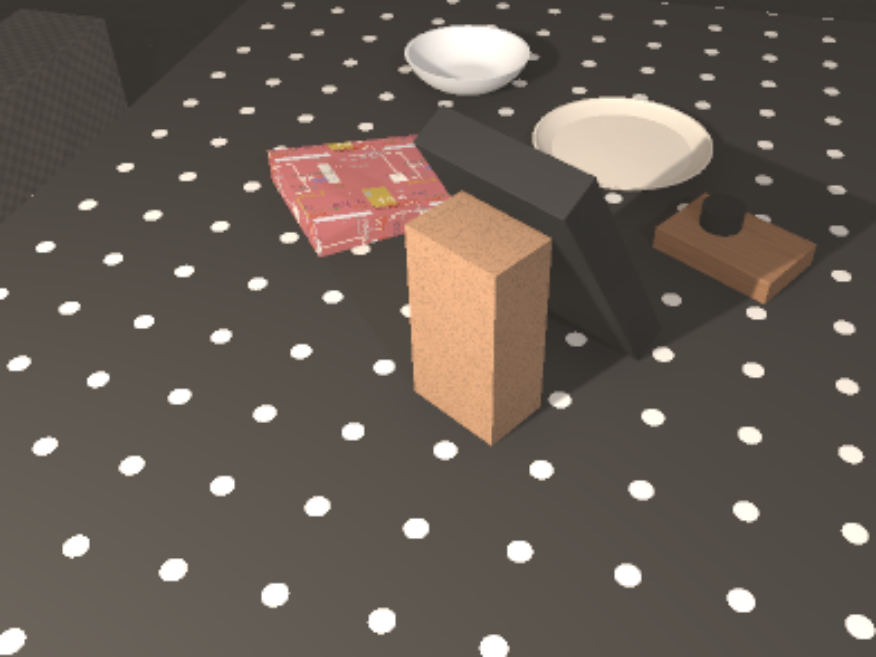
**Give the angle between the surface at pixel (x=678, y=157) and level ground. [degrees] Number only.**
1

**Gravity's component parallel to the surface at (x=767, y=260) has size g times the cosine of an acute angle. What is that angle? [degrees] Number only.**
90

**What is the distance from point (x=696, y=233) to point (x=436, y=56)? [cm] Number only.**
35.5

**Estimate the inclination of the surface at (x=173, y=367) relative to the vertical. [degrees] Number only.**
90

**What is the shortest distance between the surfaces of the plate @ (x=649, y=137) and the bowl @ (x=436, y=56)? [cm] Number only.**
5.3

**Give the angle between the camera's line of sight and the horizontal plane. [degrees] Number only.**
42

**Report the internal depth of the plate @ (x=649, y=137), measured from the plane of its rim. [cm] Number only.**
0.9

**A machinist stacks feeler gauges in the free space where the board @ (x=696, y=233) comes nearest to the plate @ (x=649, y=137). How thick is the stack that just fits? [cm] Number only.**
2.7

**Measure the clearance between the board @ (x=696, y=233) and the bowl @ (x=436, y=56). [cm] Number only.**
22.4

